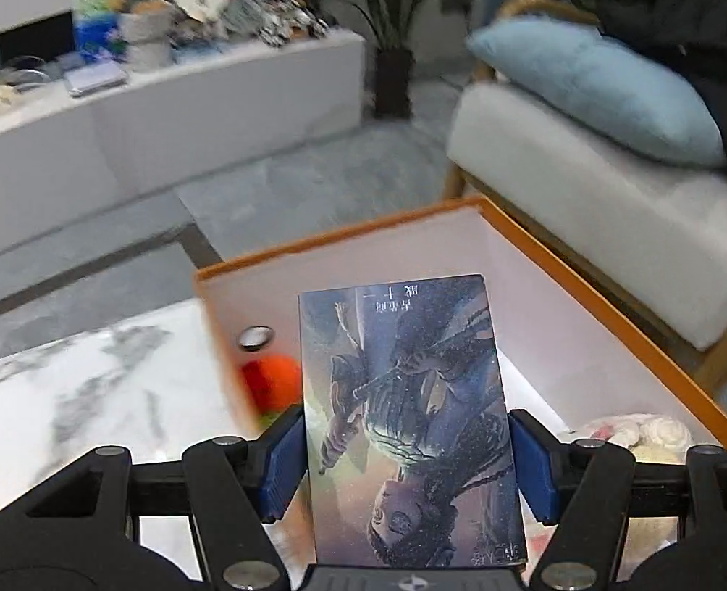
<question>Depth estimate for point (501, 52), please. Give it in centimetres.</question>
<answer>74.6</answer>
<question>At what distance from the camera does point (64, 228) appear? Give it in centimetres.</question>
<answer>116.5</answer>
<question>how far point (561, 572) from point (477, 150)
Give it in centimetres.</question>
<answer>83.8</answer>
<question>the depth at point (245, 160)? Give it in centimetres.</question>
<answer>137.1</answer>
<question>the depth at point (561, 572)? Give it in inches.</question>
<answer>2.4</answer>
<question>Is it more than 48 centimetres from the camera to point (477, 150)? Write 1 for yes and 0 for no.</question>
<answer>1</answer>
